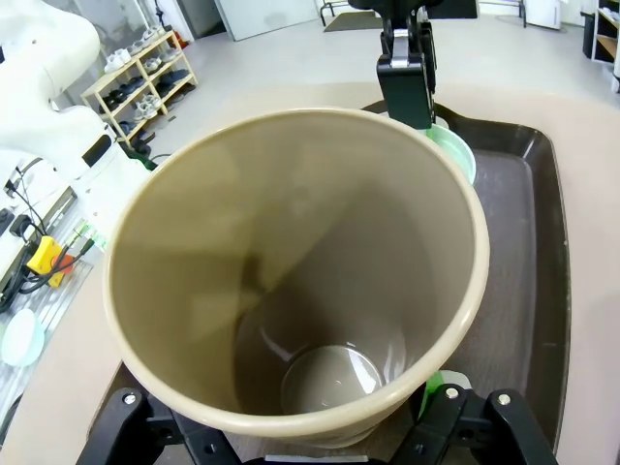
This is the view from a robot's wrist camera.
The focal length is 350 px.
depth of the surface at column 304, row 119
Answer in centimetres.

11.5

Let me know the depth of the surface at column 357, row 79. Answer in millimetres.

2254

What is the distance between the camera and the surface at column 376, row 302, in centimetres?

15.4

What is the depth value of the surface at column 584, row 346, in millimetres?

177

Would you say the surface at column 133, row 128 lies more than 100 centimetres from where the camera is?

yep

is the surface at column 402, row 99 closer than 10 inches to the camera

yep

